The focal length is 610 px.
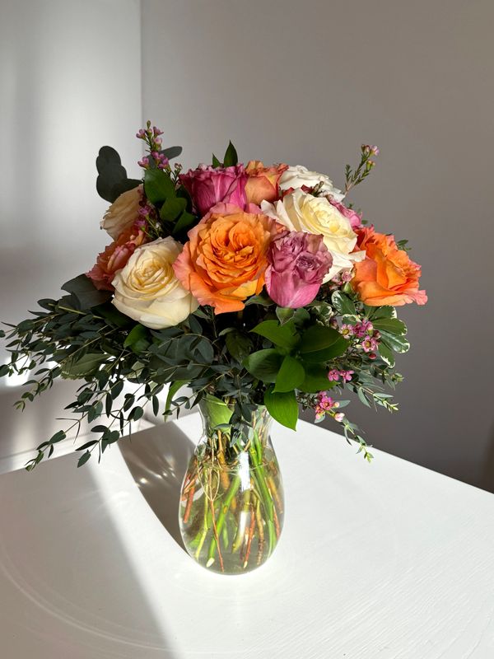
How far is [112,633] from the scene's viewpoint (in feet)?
2.25

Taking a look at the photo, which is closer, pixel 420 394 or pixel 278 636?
pixel 278 636

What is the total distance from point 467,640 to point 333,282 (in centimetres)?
44

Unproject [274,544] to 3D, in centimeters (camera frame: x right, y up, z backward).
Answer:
(4, -28, -80)

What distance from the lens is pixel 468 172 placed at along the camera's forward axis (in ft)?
5.25

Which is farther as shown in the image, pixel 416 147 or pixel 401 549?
pixel 416 147

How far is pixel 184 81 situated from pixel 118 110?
30cm

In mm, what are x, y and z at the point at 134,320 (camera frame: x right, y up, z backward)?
(-126, 10, -682)

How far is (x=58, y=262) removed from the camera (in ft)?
7.89

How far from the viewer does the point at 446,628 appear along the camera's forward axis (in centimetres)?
71

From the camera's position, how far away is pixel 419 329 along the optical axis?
1777 mm

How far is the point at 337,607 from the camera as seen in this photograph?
2.44ft

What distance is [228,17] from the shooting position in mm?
2221

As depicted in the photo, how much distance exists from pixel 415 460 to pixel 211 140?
1.42m

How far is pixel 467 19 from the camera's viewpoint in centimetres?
155

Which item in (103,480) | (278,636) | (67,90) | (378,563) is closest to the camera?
(278,636)

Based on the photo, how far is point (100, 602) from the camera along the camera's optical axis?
0.74 m

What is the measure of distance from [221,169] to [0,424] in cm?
200

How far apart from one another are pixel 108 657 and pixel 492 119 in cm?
147

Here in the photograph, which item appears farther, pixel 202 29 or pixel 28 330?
pixel 202 29

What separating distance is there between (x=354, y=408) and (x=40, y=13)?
70.2 inches

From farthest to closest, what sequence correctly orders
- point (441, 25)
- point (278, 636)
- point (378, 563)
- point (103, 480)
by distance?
point (441, 25)
point (103, 480)
point (378, 563)
point (278, 636)

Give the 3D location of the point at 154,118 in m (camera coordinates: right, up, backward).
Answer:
(-0.40, 0.91, -2.61)
